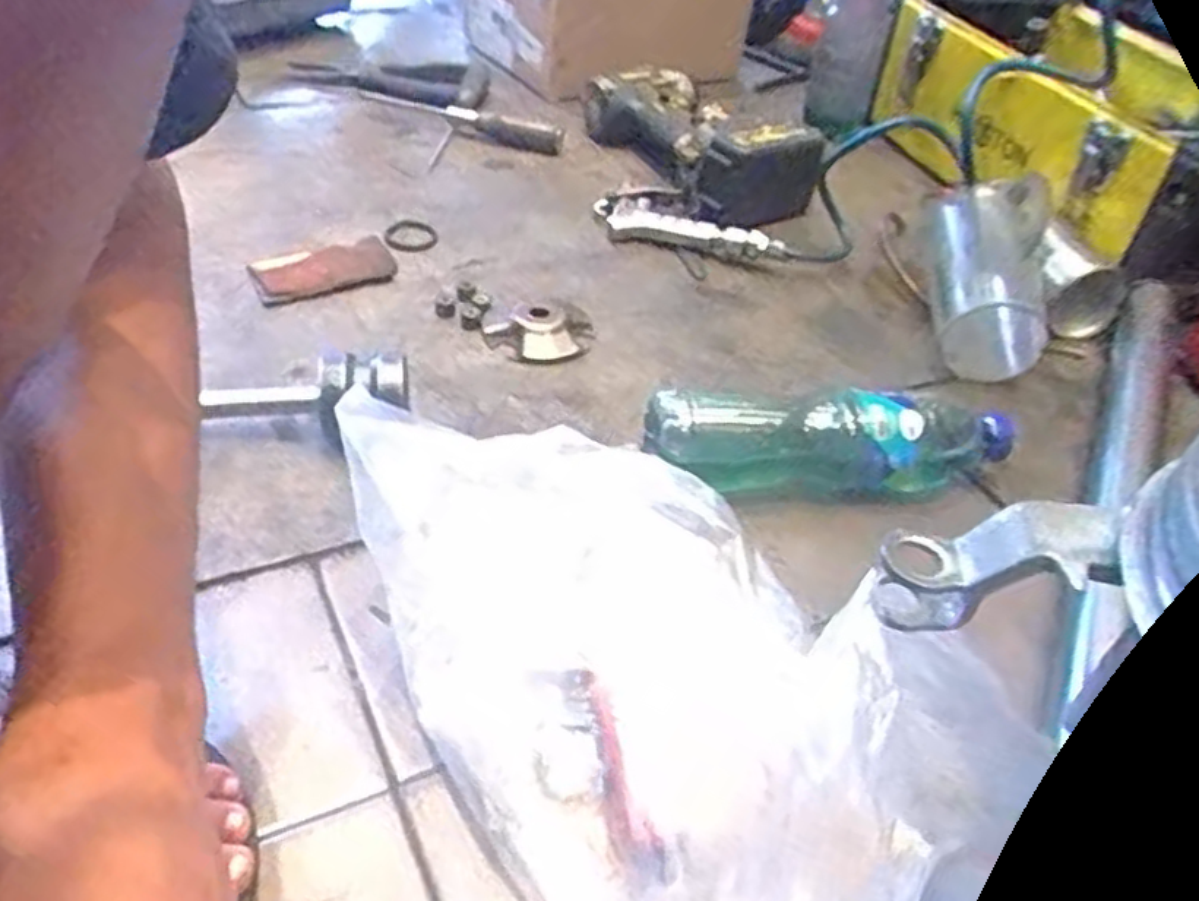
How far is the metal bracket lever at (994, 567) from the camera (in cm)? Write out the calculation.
Edges: (870, 595), (1118, 536)
Actual size: about 6.5 cm
Size in the image = sqrt((1118 - 870)^2 + (595 - 536)^2) = 255 px
Focal length: about 930 px
Depth = focal length * actual size / size in the image = 930 * 6.5 / 255 = 23.7 cm
